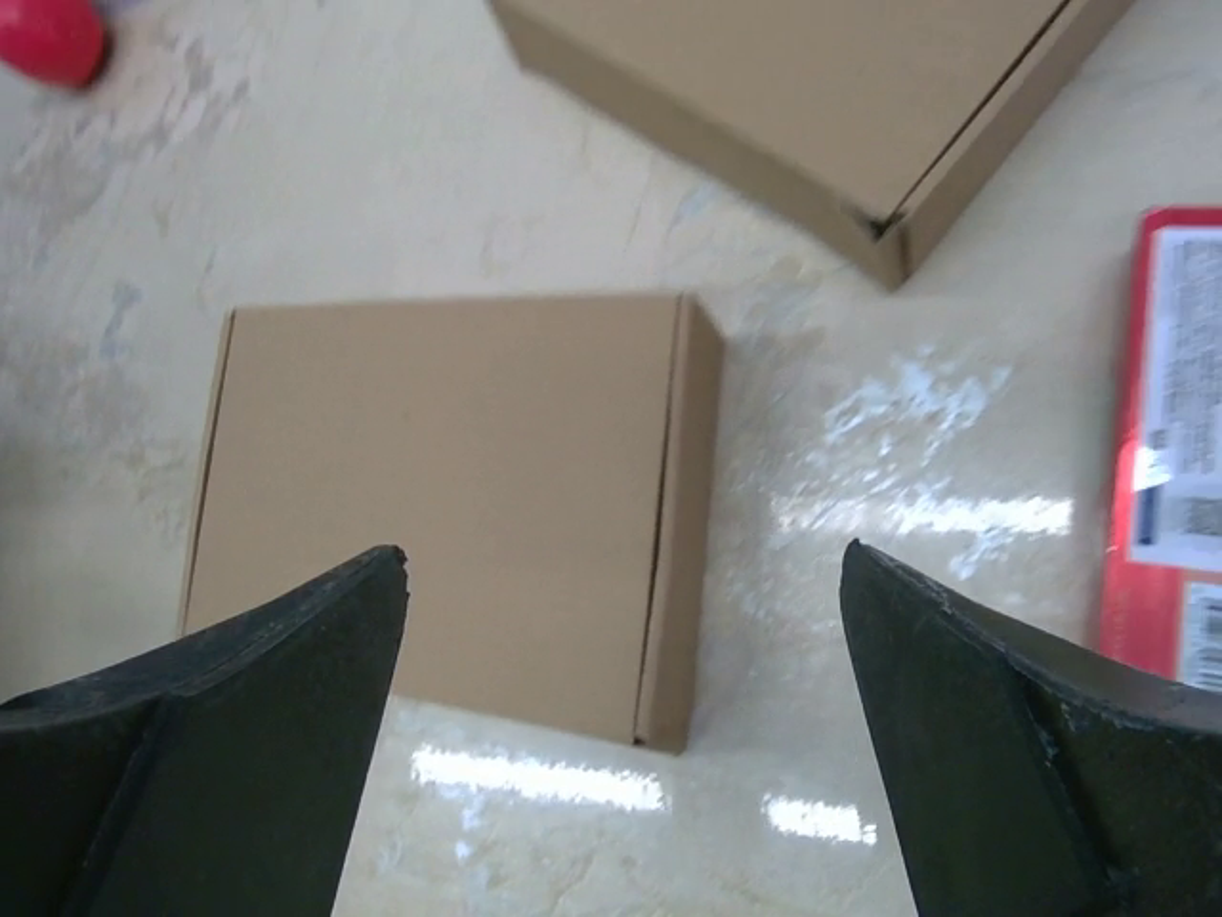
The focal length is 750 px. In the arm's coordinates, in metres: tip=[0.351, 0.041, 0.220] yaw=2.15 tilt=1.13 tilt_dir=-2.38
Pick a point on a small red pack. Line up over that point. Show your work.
Small red pack: at (1165, 543)
Going straight down, the gripper lands at: (791, 603)
Offset right in the picture: about 0.135 m
Offset up in the picture: about 0.015 m
Picture right, in the arm's axes = (cos(yaw), sin(yaw)) = (cos(2.15), sin(2.15)) = (-0.547, 0.837)
Picture up, in the arm's axes = (-sin(yaw), cos(yaw)) = (-0.837, -0.547)
Move = offset right * picture right + offset up * picture up = 0.135 * (-0.547, 0.837) + 0.015 * (-0.837, -0.547) = (-0.086, 0.105) m
Target = tip + move = (0.351, 0.041) + (-0.086, 0.105) = (0.265, 0.146) m
Length of the move = sqrt((-0.086)^2 + 0.105^2) = 0.136 m
Lined up before moving (within 0.02 m)? 0.136 >= 0.02, so no
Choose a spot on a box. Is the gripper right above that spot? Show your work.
Box: at (520, 440)
Going straight down, the gripper lands at: (791, 603)
Offset right in the picture: about -0.102 m
Offset up in the picture: about 0.068 m
Picture right, in the arm's axes = (cos(yaw), sin(yaw)) = (cos(2.15), sin(2.15)) = (-0.547, 0.837)
Picture up, in the arm's axes = (-sin(yaw), cos(yaw)) = (-0.837, -0.547)
Move = offset right * picture right + offset up * picture up = -0.102 * (-0.547, 0.837) + 0.068 * (-0.837, -0.547) = (-0.001, -0.123) m
Target = tip + move = (0.351, 0.041) + (-0.001, -0.123) = (0.350, -0.082) m
Length of the move = sqrt((-0.001)^2 + (-0.123)^2) = 0.123 m
Lined up (within 0.02 m)? 0.123 >= 0.02, so no
